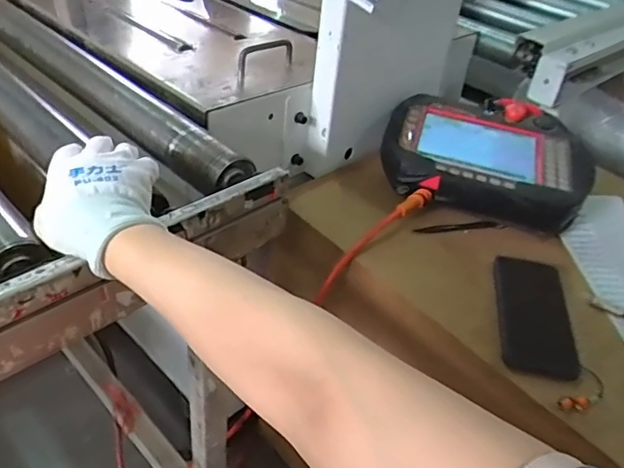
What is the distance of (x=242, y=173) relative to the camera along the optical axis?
21.99 inches

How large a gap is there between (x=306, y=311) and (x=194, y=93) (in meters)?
0.422

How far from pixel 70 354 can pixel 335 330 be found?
0.904 m

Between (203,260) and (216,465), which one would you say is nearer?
(203,260)

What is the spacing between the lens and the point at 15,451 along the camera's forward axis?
102.5 cm

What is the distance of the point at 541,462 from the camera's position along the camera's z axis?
9.65 inches

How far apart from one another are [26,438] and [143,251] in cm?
90.3

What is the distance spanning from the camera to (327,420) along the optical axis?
0.954ft

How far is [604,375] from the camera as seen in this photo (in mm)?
558

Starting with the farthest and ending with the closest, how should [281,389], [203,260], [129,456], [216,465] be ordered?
[129,456]
[216,465]
[203,260]
[281,389]

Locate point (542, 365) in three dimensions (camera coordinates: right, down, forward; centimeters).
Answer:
(24.0, 13.7, 56.4)

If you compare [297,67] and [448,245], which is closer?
[448,245]

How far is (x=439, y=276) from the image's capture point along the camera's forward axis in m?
0.660

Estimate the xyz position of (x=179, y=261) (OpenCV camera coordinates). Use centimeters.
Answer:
(-8.7, 1.8, 35.5)

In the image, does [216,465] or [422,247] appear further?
[216,465]

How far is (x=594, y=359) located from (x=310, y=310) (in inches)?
15.39

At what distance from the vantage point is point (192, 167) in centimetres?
56.0

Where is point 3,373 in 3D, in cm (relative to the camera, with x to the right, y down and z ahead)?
(-23.4, 10.6, 41.0)

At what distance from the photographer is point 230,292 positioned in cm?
33.7

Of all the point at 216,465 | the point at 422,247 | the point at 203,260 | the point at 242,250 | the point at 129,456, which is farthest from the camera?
the point at 129,456

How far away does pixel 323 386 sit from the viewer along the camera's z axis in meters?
0.294

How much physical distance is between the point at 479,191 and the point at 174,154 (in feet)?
1.279

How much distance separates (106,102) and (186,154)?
0.526ft
